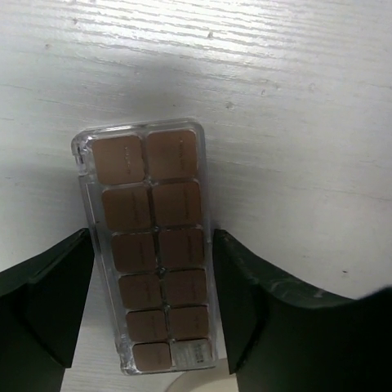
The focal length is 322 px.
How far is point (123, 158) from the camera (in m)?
0.126
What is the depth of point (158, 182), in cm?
13.0
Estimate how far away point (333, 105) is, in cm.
12.8
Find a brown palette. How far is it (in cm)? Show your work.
Pixel: (147, 246)
Endpoints: (97, 254), (207, 244)
Size in the image = sqrt((207 - 97)**2 + (254 - 244)**2) = 110 px
Physical size ~ 5.0 cm
Distance = focal length * physical size / size in the image = 322 * 5.0 / 110 = 14.6 cm
